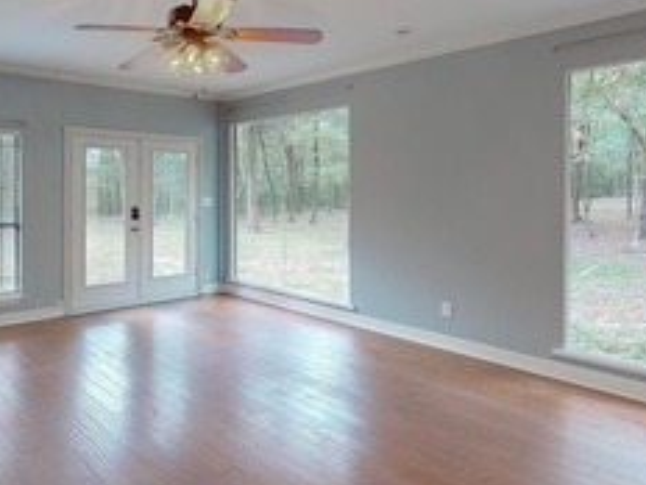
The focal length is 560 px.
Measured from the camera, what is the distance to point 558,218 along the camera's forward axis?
185 inches

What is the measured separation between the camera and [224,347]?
4808 millimetres

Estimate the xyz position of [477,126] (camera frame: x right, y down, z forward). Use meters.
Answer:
(1.08, -0.96, 5.00)

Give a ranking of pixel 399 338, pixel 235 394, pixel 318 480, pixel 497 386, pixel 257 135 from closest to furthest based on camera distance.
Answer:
pixel 318 480, pixel 235 394, pixel 497 386, pixel 399 338, pixel 257 135

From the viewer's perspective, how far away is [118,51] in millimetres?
4390

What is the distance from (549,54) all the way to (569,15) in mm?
287

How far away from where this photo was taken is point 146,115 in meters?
5.93

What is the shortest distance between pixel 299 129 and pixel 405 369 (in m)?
2.90

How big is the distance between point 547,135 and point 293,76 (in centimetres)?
243

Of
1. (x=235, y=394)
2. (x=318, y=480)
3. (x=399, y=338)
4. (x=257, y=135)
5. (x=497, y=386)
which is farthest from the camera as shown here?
(x=257, y=135)

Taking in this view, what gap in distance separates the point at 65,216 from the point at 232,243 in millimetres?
2270

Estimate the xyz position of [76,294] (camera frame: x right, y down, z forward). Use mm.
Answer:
(-2629, 555, 5458)

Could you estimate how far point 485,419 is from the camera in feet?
12.7

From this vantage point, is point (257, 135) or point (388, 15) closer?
point (388, 15)

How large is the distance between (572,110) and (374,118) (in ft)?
5.12

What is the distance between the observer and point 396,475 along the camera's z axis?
119 inches

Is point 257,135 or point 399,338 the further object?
point 257,135

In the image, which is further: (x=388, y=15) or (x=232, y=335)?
(x=232, y=335)

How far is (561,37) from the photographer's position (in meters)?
4.59

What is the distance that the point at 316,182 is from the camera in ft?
20.4

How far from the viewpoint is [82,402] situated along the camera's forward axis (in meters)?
3.34

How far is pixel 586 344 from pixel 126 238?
4124 mm

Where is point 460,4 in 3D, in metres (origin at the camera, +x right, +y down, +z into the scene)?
(0.81, -1.60, 4.02)
